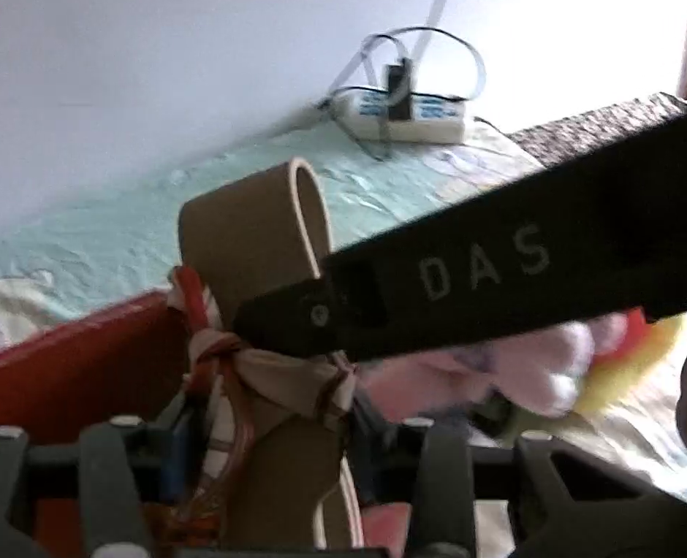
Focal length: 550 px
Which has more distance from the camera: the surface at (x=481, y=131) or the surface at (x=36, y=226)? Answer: the surface at (x=481, y=131)
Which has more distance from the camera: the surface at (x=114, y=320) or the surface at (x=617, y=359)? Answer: the surface at (x=617, y=359)
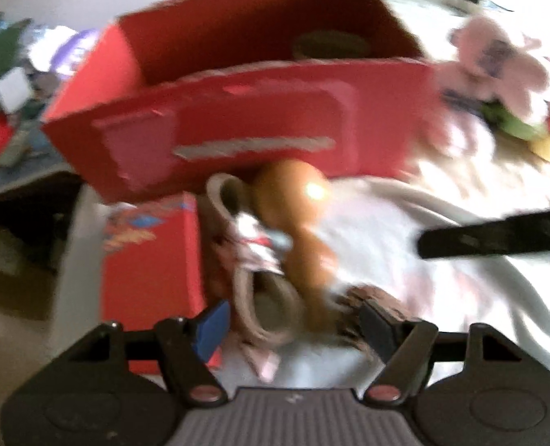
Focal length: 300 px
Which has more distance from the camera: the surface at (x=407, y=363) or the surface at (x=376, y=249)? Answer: the surface at (x=376, y=249)
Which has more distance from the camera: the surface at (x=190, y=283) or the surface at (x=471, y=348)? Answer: the surface at (x=190, y=283)
